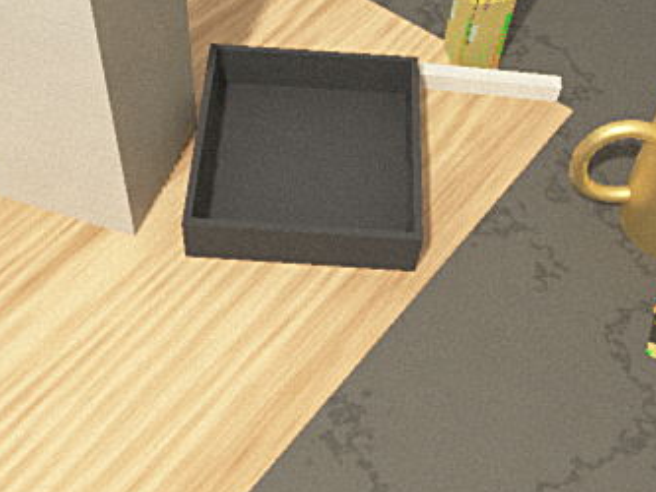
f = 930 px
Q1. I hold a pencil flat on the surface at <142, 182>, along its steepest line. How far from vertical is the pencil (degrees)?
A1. 0 degrees

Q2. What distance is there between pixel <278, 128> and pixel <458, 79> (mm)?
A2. 130 mm

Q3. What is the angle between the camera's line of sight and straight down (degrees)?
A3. 35 degrees

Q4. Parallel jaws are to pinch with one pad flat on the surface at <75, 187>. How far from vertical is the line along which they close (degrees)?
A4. 90 degrees

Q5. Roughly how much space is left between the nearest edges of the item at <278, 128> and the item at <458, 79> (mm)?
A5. 5 mm

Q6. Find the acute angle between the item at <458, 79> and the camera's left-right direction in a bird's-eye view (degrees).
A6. 5 degrees

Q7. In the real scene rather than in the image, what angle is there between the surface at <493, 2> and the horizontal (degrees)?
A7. 90 degrees

